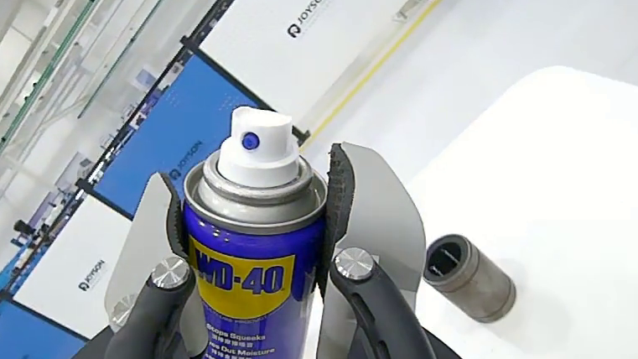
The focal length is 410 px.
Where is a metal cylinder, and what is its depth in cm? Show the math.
Pixel: (471, 278)
Edge pixels: (450, 301), (486, 256)
Apparent span = sqrt((486 - 450)^2 + (301 - 256)^2) = 58 px
True span ≈ 5.0 cm
Distance = focal length * true span / apparent span = 410 * 5.0 / 58 = 35.3 cm
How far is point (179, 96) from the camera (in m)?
2.878
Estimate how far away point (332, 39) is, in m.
2.768
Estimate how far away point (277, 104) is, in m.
2.922
